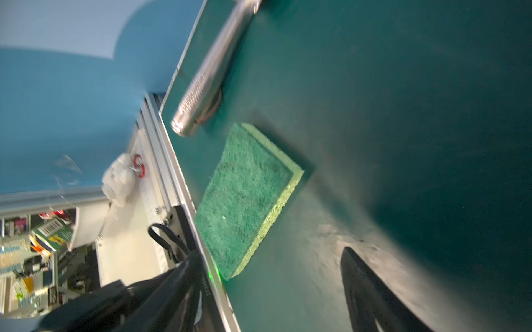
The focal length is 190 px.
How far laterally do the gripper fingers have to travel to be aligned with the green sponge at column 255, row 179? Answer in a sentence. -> It's 1.0 cm left.
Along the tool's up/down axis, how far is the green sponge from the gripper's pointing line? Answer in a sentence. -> Jog 0.2 cm up.
